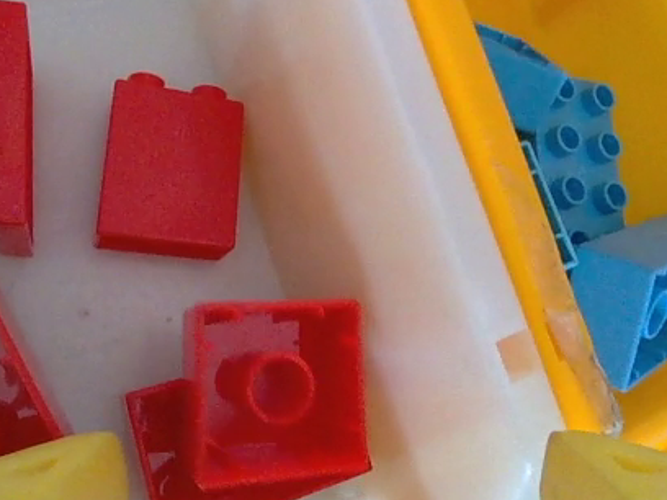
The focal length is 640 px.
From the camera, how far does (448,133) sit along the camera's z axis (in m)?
0.109

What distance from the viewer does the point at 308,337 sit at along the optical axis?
0.437ft

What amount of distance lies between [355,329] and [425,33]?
60 mm

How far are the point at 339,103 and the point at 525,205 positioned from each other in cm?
4.2

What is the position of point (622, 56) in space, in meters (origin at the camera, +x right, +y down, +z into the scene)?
(0.092, -0.062, 0.202)

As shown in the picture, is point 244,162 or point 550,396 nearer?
point 550,396

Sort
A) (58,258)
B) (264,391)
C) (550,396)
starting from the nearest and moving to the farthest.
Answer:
(550,396) < (264,391) < (58,258)

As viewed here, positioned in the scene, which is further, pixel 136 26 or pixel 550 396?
pixel 136 26

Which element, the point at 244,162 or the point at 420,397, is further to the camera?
the point at 244,162

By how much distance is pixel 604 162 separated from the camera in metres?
0.192

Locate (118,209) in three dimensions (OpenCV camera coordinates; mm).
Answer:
(-48, -9, 143)

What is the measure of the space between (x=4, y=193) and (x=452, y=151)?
0.084 meters

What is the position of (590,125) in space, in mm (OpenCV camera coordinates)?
(78, -38, 193)

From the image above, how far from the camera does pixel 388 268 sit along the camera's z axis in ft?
0.418

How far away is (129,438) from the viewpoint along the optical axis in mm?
149

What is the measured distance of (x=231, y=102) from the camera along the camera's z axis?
0.524 ft

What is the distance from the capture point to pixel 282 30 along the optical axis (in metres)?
0.139

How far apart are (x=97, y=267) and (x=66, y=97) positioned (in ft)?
0.143

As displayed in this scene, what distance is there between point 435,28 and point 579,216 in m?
0.098

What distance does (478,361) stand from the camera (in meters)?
0.110

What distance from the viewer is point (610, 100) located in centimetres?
19.3

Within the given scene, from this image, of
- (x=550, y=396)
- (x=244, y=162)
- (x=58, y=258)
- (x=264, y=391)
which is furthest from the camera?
(x=244, y=162)

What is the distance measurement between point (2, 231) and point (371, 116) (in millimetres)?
76
